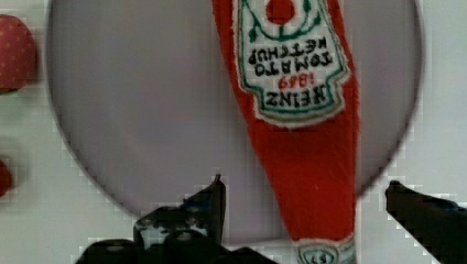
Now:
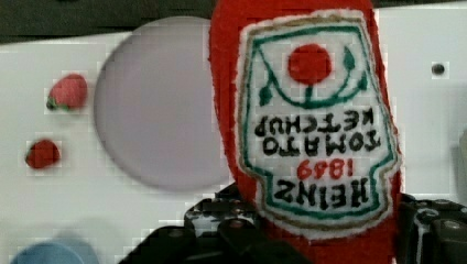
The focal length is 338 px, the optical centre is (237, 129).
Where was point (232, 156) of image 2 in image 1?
moved
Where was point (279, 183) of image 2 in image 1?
moved
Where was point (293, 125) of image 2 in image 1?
moved
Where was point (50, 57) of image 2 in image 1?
out of view
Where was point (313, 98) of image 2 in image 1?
moved
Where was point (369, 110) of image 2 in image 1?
moved
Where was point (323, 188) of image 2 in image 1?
moved
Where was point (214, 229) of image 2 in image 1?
on the gripper
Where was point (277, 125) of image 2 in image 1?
moved
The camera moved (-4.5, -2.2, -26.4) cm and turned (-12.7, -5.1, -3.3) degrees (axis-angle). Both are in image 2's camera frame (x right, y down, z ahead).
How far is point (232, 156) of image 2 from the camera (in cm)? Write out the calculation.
In image 1: it moved, so can't triangulate
Depth by eye ≈ 13.4 cm
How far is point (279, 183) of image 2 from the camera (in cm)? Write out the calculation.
In image 1: it moved, so can't triangulate
Depth by eye ≈ 12.9 cm
